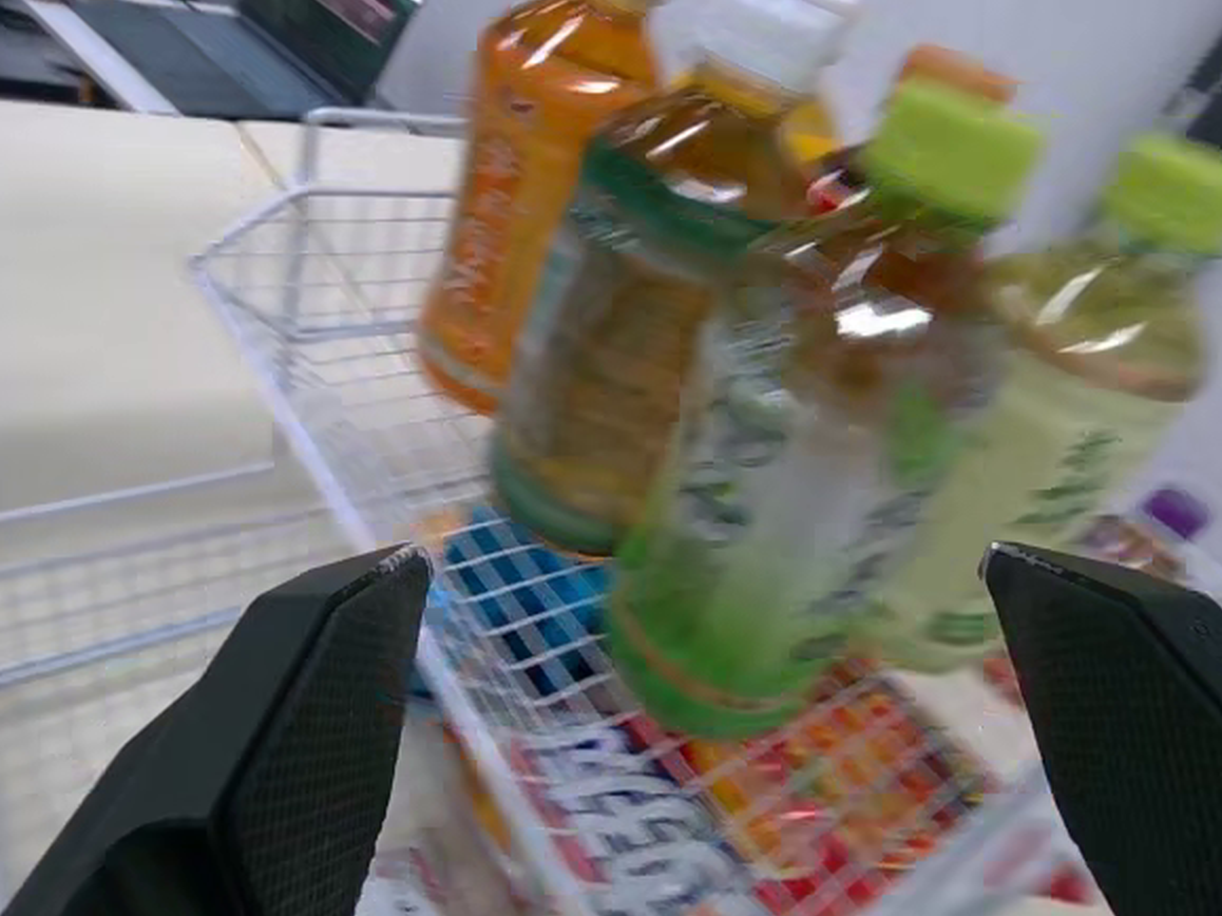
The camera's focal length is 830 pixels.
Q: Compute the position of the orange tea bottle relative to the camera in metres. Axis convention: x right, y up, z backward.
A: [-0.022, 0.111, -0.210]
